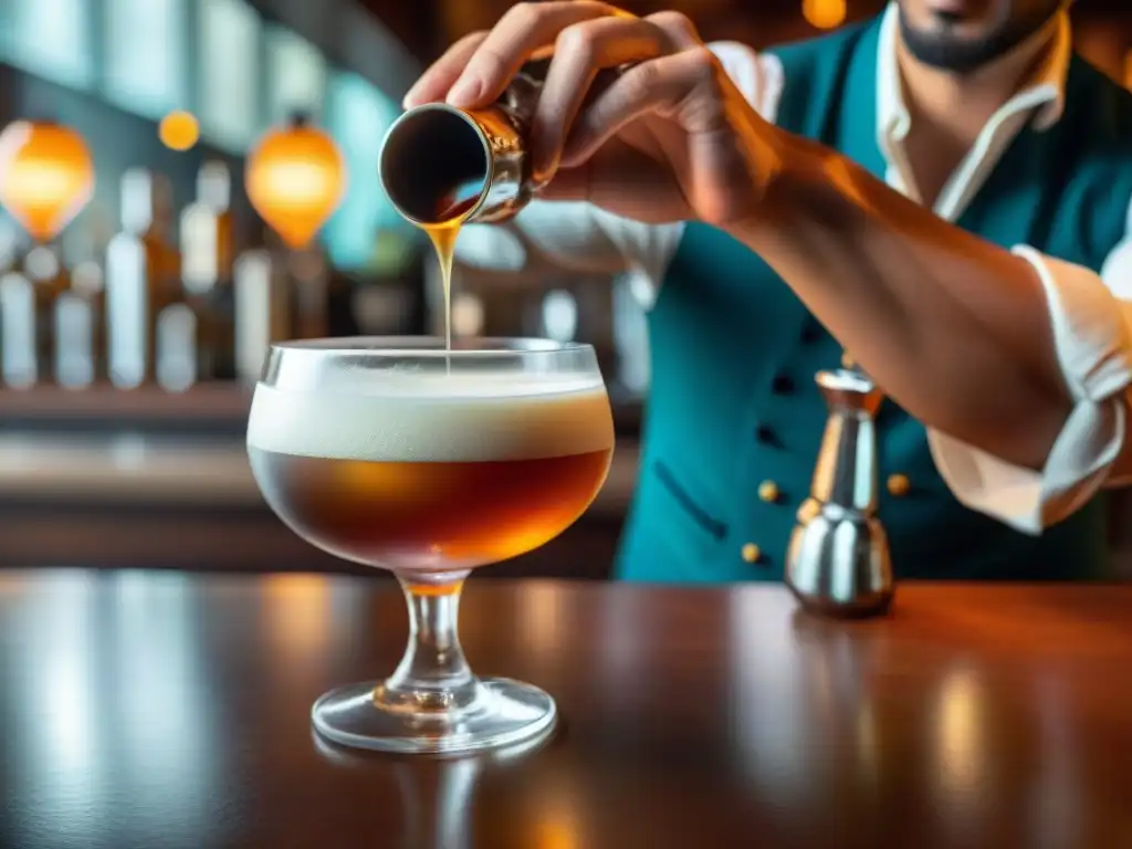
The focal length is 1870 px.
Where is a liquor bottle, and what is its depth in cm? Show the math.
Position in the image: (209, 269)
Edge pixels: (207, 161), (215, 377)
Apparent size = √((215 - 207)² + (377 - 161)²) = 216 px
Actual size ≈ 26.6 cm
Distance = focal length × actual size / apparent size = 1870 × 26.6 / 216 = 230.3 cm
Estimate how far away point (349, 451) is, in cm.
66.5
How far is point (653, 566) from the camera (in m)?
1.182
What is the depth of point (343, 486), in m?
0.668
